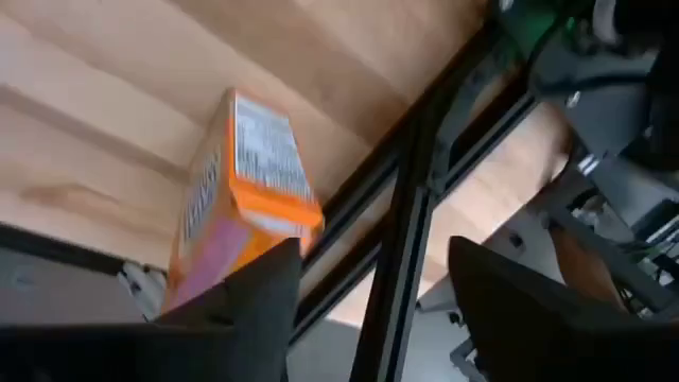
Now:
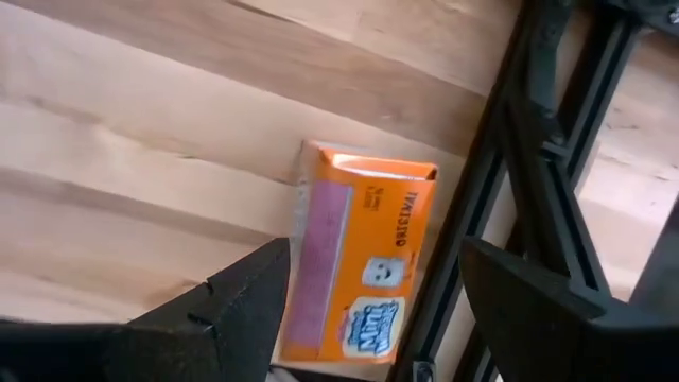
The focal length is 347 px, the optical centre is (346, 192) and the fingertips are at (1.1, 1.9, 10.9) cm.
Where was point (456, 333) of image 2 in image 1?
[320, 268]
